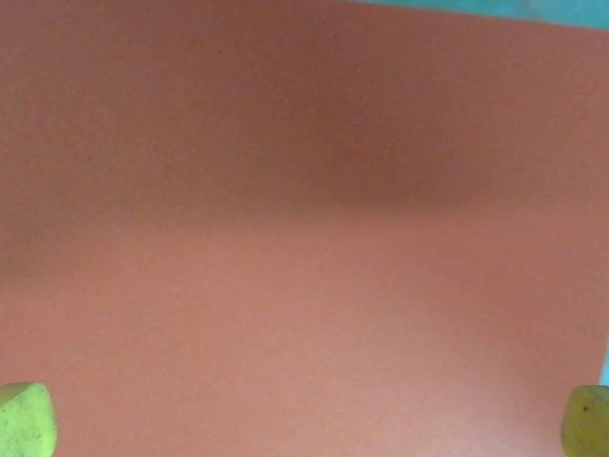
distance camera the point at 377,153
[centimeters] Digits only.
13.2
What's the range from the camera to the point at 59,431, in centimeters? Digits only.
13.4
Which has the lower depth value, the point at 117,91 or the point at 439,201?
point at 117,91
Q: distance between the point at 268,297 and the point at 377,153, in centimeters? Digits only.
4.6
